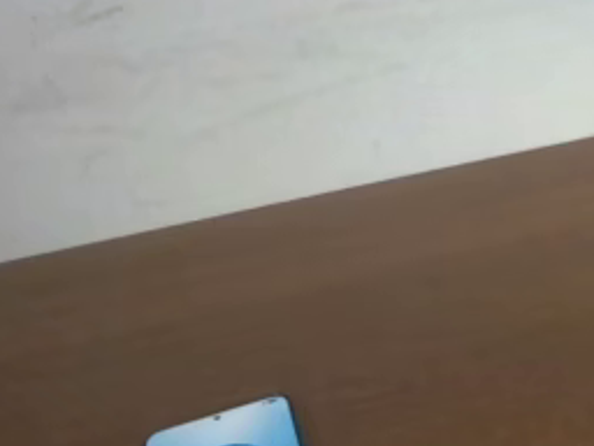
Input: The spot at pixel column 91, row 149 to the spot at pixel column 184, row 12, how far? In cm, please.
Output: Somewhere around 12.8 centimeters.
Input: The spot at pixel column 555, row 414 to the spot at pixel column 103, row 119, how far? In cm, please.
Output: Somewhere around 41.2 centimeters.
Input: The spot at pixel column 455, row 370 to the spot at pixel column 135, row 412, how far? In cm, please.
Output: Somewhere around 17.6 centimeters.
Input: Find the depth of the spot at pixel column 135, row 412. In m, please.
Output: 0.426 meters, roughly.
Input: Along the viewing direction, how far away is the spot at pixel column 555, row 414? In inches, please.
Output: Approximately 13.7 inches.
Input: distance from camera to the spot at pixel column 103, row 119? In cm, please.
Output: About 60.9 centimeters.
